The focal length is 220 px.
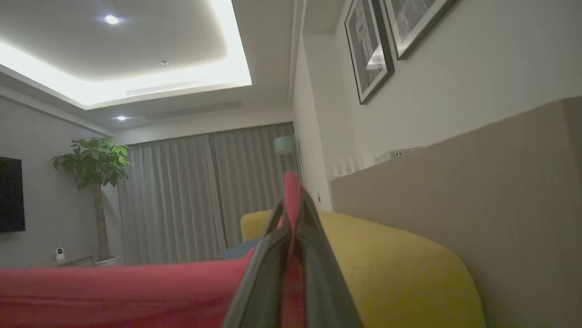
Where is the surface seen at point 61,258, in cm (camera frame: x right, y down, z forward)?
(-263.8, 86.5, 245.2)

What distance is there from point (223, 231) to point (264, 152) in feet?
4.849

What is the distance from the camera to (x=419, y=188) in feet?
2.118

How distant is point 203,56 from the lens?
2562 millimetres

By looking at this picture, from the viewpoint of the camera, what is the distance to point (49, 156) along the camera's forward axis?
2.535 m

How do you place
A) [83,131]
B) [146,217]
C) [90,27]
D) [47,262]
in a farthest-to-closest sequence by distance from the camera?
[146,217] > [83,131] > [47,262] > [90,27]

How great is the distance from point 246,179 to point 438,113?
3.204 metres

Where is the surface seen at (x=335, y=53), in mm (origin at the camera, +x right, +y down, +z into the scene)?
(375, -1101, 1904)

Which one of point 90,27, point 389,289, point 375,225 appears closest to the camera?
point 389,289

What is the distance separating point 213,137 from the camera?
382.0 cm

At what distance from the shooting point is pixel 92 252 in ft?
9.646

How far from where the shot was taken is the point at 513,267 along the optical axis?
39.2 cm

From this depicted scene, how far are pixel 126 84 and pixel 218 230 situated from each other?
93.99 inches

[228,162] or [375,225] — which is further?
[228,162]

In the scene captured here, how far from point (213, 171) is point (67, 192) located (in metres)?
1.849

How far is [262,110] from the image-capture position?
150.74 inches

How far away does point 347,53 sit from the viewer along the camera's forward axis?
5.652ft

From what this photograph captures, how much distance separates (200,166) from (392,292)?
375.2cm

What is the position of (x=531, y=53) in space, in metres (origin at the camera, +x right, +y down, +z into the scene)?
(0.590, -0.316, 0.514)

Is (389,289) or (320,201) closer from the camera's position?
(389,289)

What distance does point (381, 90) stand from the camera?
4.243ft

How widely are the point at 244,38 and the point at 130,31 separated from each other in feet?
3.517
